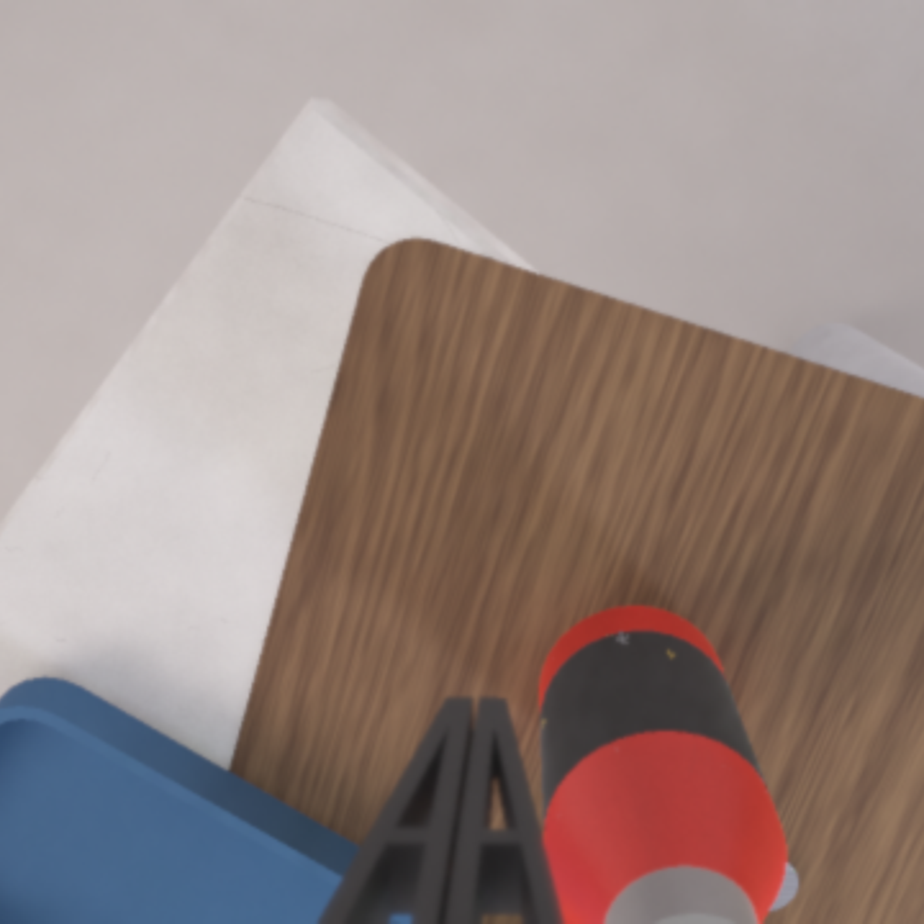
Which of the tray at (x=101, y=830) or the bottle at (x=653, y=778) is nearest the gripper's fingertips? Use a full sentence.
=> Comparing distances from the fingertips to the tray at (x=101, y=830) and to the bottle at (x=653, y=778), the shorter one belongs to the bottle.
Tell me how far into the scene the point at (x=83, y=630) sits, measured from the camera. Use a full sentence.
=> The point at (x=83, y=630) is at a depth of 291 millimetres.
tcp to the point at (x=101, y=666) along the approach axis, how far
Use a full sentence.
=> The along-axis distance from the fingertips to the point at (x=101, y=666) works out to 145 millimetres.
